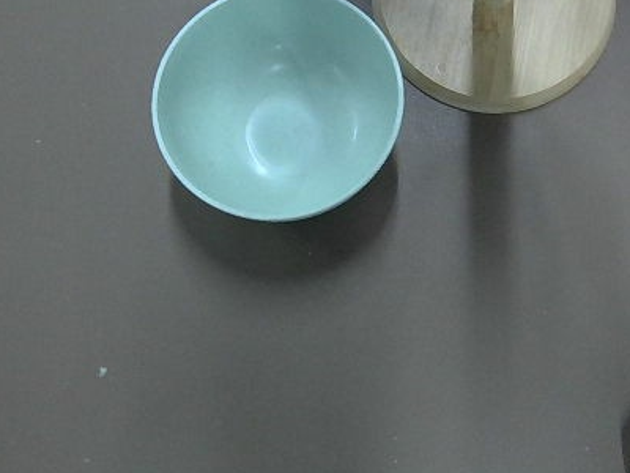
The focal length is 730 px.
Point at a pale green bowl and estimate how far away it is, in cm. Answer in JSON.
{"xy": [281, 93], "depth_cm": 43.6}
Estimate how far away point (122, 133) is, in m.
0.444
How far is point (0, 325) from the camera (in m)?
0.421
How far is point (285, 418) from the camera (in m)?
0.407
